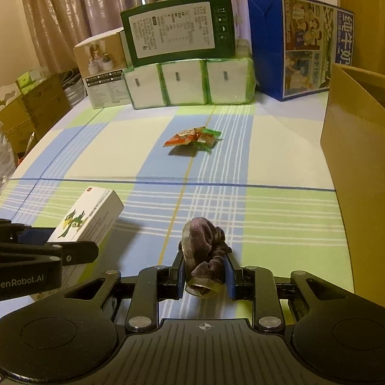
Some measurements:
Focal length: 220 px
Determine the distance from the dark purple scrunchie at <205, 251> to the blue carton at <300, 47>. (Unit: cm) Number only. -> 42.0
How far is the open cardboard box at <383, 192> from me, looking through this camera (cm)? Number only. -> 11.5
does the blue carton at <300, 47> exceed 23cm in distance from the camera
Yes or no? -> yes
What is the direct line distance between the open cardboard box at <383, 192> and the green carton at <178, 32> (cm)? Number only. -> 38.6
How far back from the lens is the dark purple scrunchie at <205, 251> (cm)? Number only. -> 13.4
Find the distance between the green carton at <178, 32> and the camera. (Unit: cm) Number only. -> 32.0
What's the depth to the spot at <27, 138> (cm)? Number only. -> 92.4
